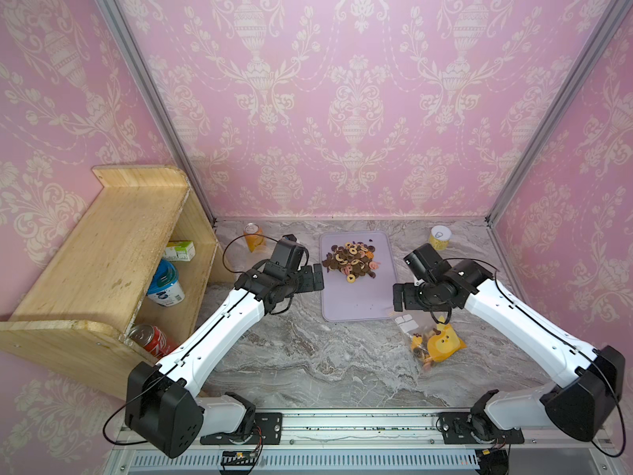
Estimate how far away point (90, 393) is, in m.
0.673
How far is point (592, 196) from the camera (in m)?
0.791
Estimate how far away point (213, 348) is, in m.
0.452
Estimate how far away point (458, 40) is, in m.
0.768
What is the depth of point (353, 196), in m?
1.176
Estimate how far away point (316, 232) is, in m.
1.189
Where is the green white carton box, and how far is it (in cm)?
(182, 251), 79.4 cm
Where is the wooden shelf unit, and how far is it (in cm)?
(143, 251), 58.3 cm
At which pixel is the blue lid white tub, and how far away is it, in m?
(164, 290), 0.684 m
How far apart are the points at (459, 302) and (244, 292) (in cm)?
39.5
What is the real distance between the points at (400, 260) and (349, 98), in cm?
57.8
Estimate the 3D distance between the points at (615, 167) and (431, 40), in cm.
56.5
